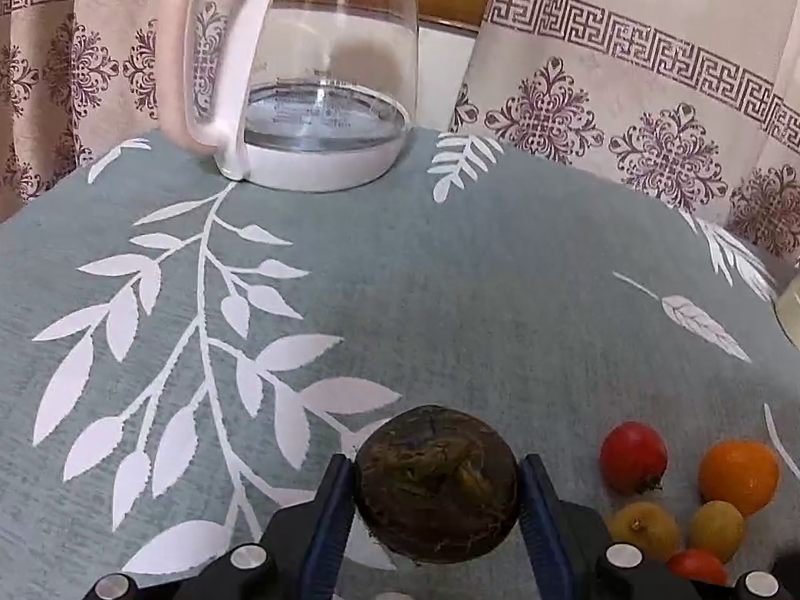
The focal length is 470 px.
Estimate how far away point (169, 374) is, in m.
0.166
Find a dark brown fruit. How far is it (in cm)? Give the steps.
Location: (435, 476)
Opposite edges: (355, 484), (515, 484)
Apparent span = 515 - 355 = 160 px
True span: about 3.9 cm
Distance from the camera = focal length * true span / apparent span = 470 * 3.9 / 160 = 11.5 cm
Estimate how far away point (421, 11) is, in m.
0.408
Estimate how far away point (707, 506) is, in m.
0.165
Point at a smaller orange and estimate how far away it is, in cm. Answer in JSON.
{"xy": [737, 472], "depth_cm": 16.7}
